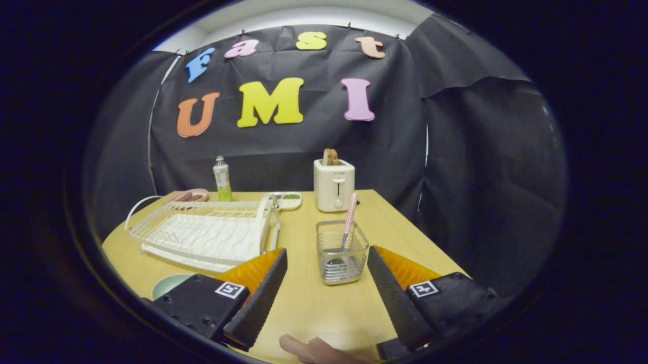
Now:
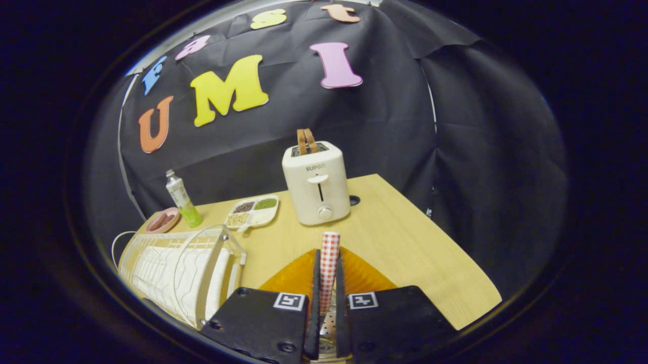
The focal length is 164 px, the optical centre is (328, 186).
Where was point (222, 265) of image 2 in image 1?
[260, 229]
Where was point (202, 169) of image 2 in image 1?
[235, 163]
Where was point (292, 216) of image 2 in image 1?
[313, 206]
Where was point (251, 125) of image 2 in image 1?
[286, 137]
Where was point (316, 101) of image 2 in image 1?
[338, 128]
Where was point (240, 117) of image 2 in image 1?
[278, 128]
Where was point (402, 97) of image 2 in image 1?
[403, 133]
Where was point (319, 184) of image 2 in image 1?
[338, 184]
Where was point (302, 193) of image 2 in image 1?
[325, 189]
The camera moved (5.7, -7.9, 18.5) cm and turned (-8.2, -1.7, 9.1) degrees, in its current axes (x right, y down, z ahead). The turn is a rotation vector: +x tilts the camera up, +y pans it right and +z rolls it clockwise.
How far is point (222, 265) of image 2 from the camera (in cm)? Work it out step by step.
In image 1: (260, 229)
Lens distortion: too large to triangulate
Depth: about 23.0 cm
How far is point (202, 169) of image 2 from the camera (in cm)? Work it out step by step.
In image 1: (235, 163)
Lens distortion: too large to triangulate
Depth: about 54.1 cm
